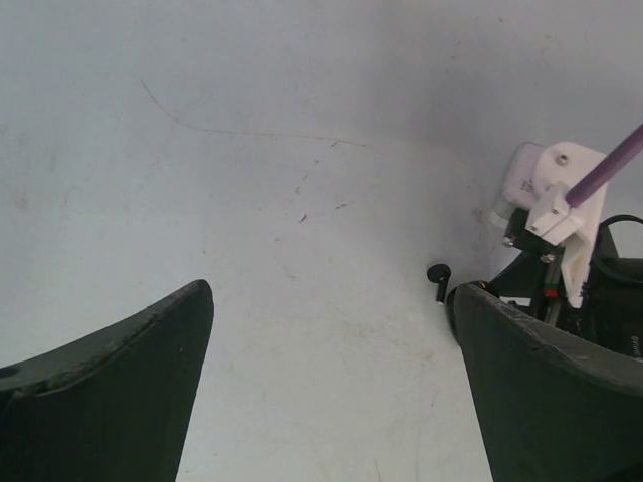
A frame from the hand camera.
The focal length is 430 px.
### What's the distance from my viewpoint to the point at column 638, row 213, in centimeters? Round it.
42cm

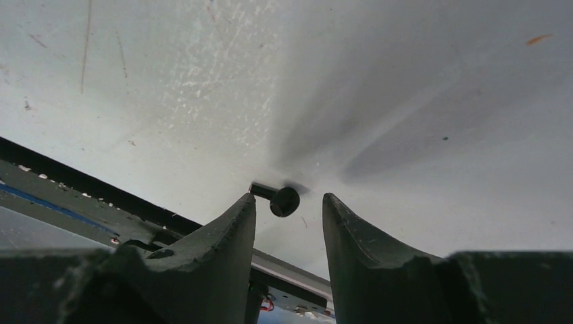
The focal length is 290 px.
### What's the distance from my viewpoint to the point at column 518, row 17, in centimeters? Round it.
8cm

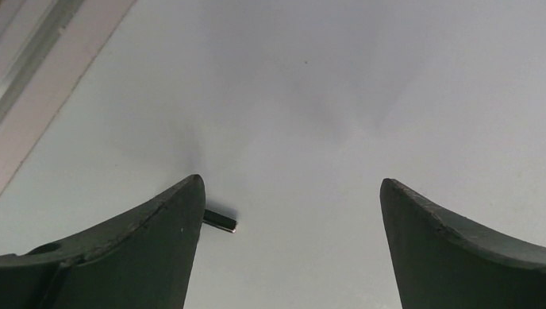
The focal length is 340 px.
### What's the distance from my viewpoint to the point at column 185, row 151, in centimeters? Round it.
16cm

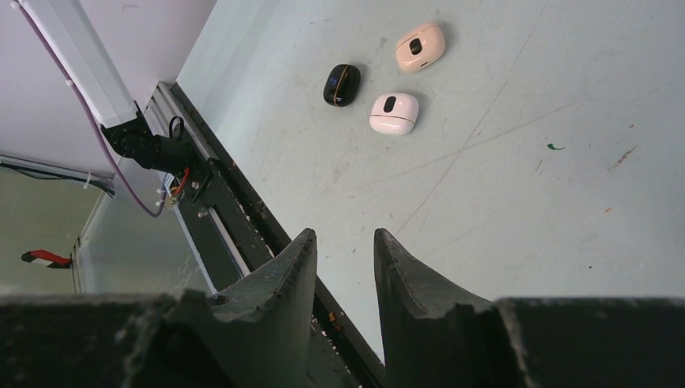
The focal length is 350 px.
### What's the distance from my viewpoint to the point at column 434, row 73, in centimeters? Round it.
37cm

